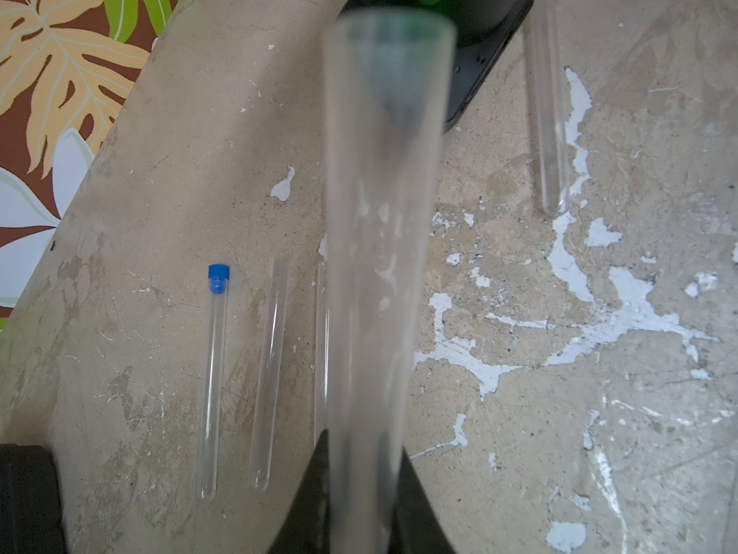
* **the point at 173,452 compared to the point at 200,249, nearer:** point at 173,452
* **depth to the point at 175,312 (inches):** 10.7
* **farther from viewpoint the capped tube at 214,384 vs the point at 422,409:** capped tube at 214,384
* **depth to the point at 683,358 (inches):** 6.0
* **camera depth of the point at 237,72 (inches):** 12.9
